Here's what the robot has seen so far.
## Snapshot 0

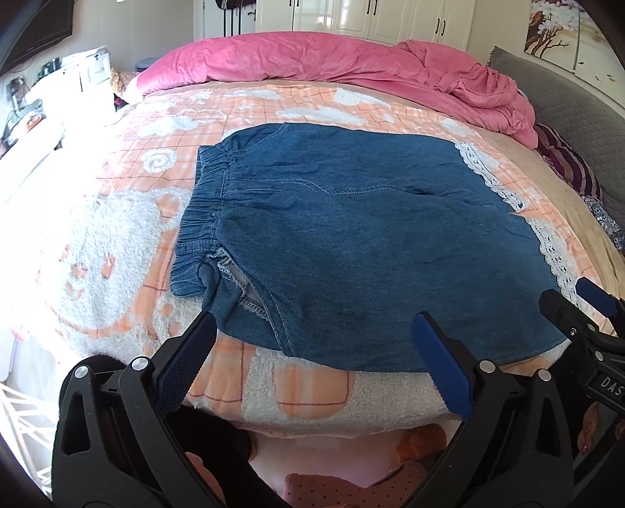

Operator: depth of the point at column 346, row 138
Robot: 13.2in.
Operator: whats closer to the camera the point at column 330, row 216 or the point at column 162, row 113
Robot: The point at column 330, row 216.
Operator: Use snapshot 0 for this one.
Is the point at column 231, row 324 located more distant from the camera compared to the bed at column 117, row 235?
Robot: No.
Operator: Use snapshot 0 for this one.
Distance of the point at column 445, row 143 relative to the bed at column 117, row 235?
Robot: 21.9in.
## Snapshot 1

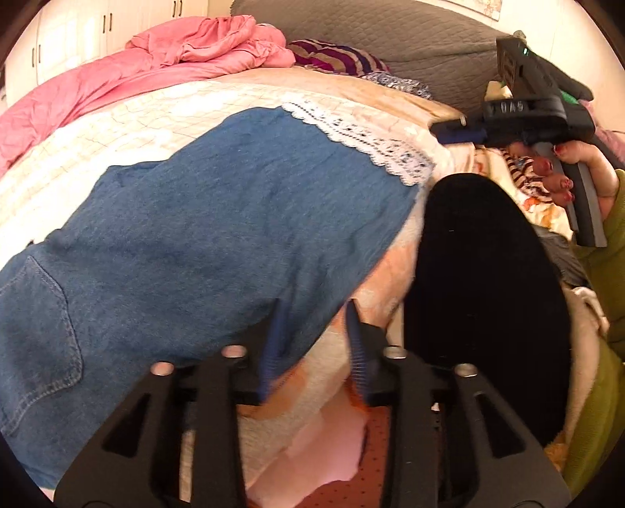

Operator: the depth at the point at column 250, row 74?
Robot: 25.6in.
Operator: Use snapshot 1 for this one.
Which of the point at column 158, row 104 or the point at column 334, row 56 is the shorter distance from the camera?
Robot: The point at column 158, row 104.
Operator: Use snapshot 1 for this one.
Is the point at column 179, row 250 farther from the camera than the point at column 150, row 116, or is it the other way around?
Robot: The point at column 150, row 116.
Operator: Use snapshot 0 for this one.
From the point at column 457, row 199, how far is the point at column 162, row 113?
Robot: 24.3in.
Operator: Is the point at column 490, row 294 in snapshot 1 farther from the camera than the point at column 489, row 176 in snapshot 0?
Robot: No.
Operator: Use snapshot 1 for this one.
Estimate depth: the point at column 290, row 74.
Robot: 27.0in.
